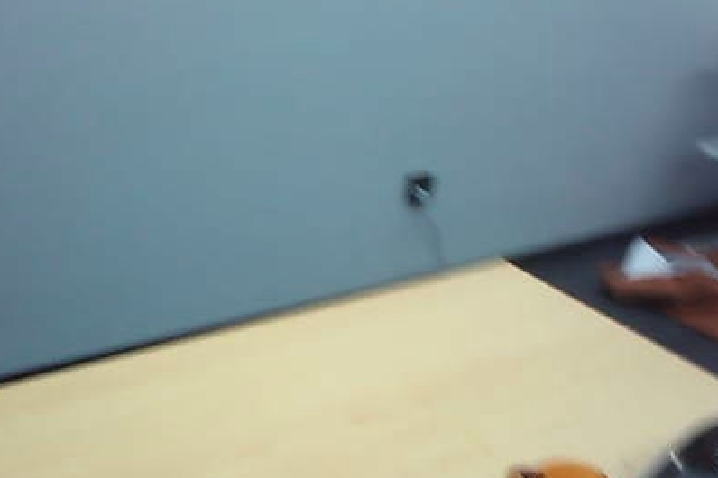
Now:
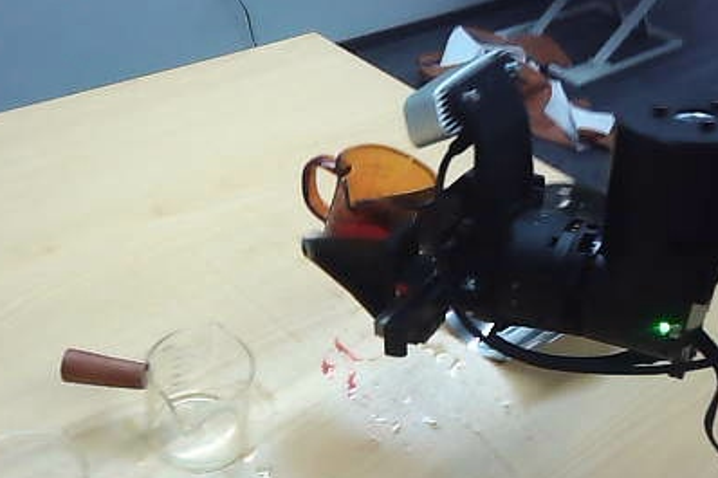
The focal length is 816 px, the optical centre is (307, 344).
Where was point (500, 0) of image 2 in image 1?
[680, 212]
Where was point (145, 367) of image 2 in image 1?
out of view
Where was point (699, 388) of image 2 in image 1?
out of view
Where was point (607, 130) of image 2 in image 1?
out of view
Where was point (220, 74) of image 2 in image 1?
[416, 297]
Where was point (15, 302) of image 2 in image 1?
out of view
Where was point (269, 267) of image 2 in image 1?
out of view
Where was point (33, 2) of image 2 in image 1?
[246, 225]
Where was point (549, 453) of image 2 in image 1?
out of view
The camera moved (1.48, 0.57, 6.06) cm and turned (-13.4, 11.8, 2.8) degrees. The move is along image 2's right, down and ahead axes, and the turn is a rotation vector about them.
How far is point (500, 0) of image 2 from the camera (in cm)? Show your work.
Match in image 1: (680, 212)
Lens distortion: small
Without the rotation = (680, 212) rotated by (13.4, -11.8, -2.8) degrees = (498, 7)
Disparity in y = 7 - 0 = 7 px, too small to triangulate
Depth: about 322.6 cm
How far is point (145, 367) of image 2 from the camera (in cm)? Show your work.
Match in image 1: out of view, so can't triangulate
Depth: about 45.5 cm
